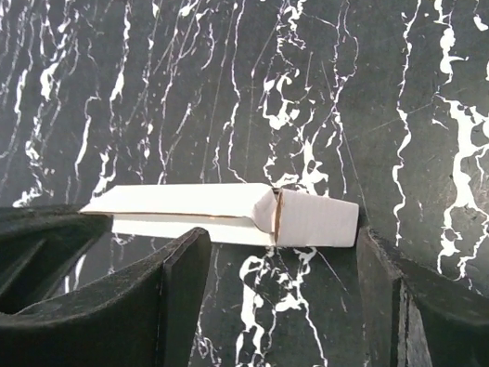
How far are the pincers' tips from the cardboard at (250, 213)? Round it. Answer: My estimate: 2 centimeters.
